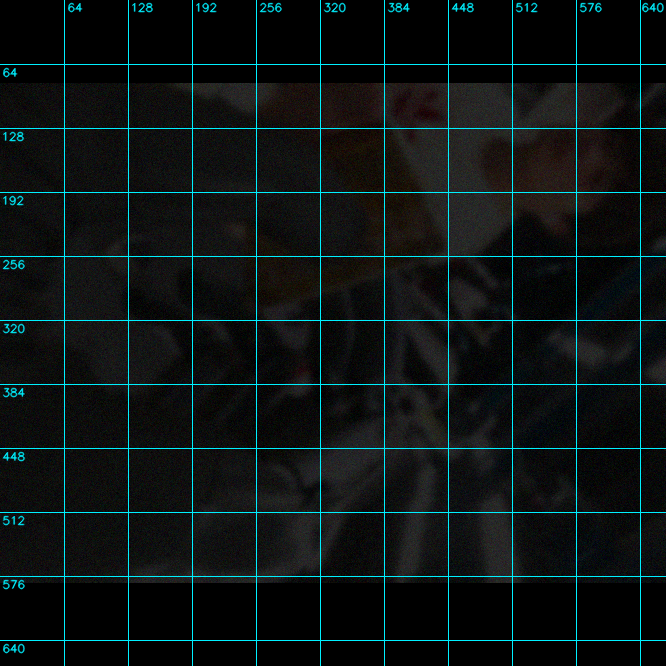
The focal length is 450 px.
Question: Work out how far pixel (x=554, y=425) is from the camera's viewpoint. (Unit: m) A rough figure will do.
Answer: 3.9 m

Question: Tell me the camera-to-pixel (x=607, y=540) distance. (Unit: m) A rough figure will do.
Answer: 1.8 m

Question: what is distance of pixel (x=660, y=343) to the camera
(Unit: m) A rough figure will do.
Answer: 3.6 m

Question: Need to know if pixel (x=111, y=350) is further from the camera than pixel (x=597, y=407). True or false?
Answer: false

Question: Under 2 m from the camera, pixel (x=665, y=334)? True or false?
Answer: false

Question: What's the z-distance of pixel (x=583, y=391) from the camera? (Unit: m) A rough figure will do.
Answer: 3.8 m

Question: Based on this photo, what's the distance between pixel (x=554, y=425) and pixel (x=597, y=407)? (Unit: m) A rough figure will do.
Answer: 0.4 m

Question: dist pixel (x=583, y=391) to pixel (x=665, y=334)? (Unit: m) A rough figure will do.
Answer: 0.8 m

